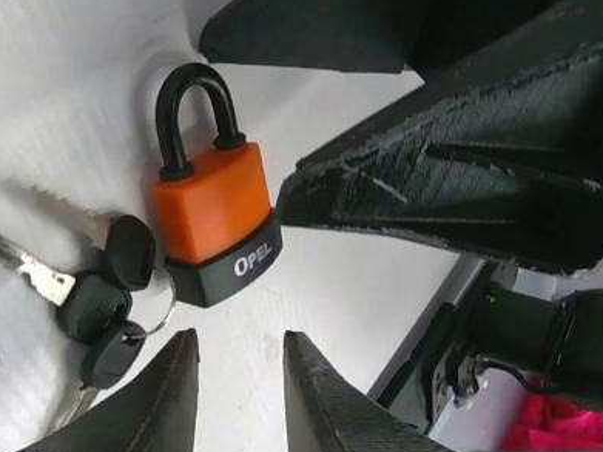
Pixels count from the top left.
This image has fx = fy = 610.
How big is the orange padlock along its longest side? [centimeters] 7.1 cm
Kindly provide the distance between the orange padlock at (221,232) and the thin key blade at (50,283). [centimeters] 5.5 cm
